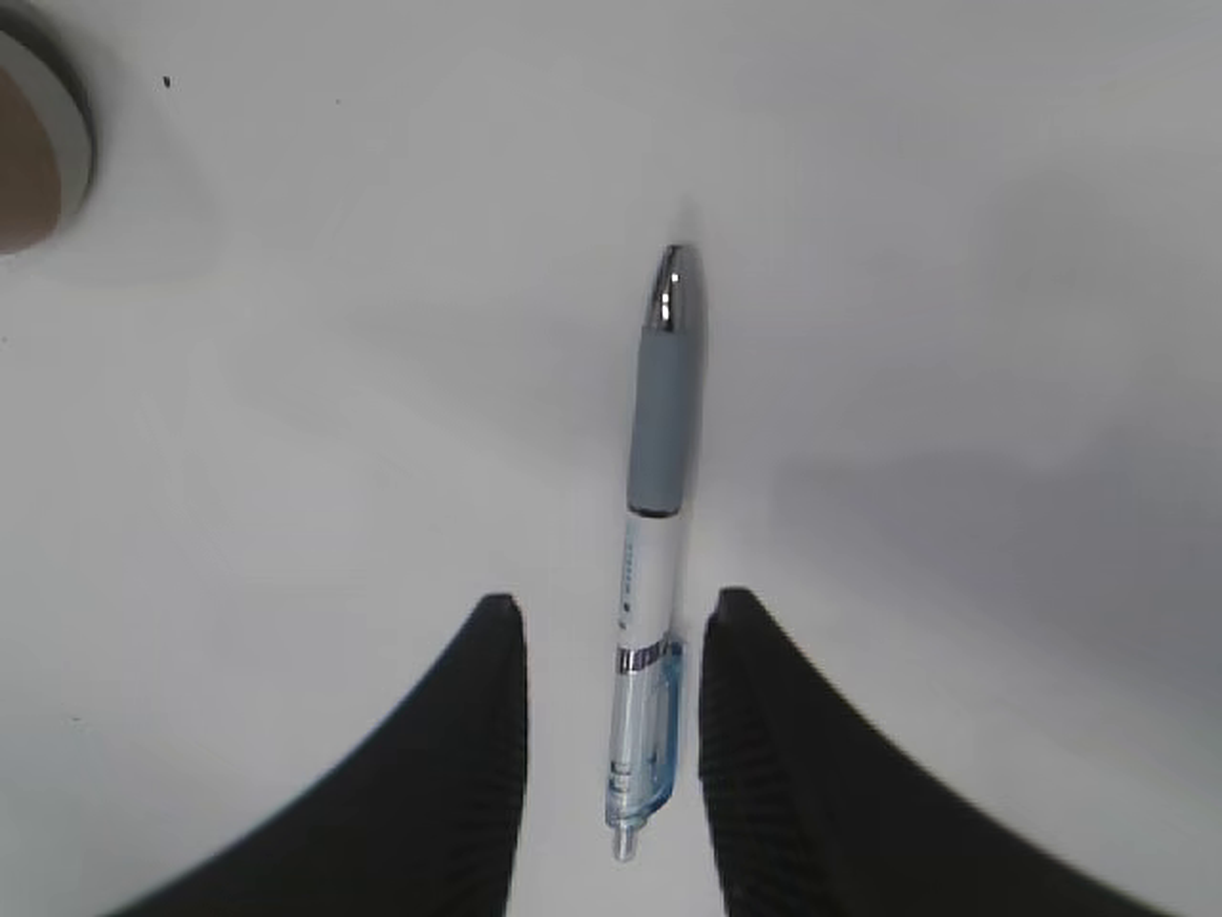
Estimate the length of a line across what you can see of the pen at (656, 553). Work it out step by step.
True size ≈ 1.2 cm
Endpoints: (624, 552), (680, 555)
Apparent size = √((680 − 624)² + (555 − 552)²) = 56 px
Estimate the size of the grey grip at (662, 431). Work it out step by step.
True size ≈ 3.8 cm
Endpoints: (656, 512), (671, 333)
Apparent size = √((671 − 656)² + (512 − 333)²) = 180 px
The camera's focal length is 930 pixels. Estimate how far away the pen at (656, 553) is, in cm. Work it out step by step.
Depth = focal length × true size ÷ apparent size = 930 × 1.2 ÷ 56 = 19.9 cm
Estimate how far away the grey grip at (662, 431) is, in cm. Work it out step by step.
Depth = focal length × true size ÷ apparent size = 930 × 3.8 ÷ 180 = 19.6 cm
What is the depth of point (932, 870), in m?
0.06
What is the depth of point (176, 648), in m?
0.26
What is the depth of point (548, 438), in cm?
20.8
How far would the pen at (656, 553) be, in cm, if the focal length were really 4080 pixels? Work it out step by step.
Depth = focal length × true size ÷ apparent size = 4080 × 1.2 ÷ 56 = 87.4 cm
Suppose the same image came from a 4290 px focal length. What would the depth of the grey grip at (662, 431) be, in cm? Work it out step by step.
Depth = focal length × true size ÷ apparent size = 4290 × 3.8 ÷ 180 = 90.6 cm
